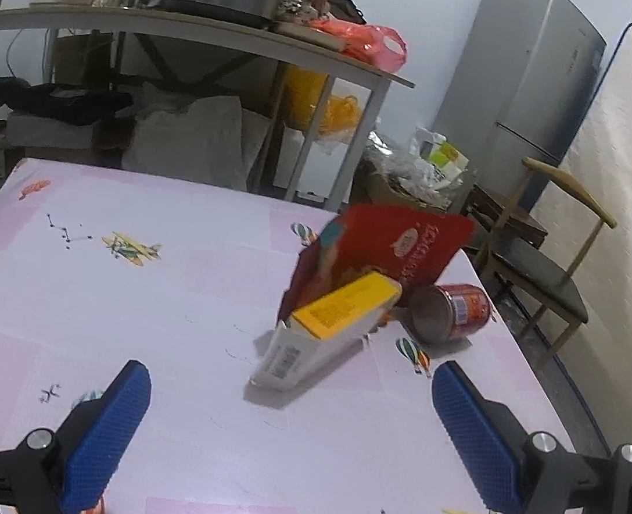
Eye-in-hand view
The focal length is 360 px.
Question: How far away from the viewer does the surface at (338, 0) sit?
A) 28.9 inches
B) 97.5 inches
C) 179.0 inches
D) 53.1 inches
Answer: D

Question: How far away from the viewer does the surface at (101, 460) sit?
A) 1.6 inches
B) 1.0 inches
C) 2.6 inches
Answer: C

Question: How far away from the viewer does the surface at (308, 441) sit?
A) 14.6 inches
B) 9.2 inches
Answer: B

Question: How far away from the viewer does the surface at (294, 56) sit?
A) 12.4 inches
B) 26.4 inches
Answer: B

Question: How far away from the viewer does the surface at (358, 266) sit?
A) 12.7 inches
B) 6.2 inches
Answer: A

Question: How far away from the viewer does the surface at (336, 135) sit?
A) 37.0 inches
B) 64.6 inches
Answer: B

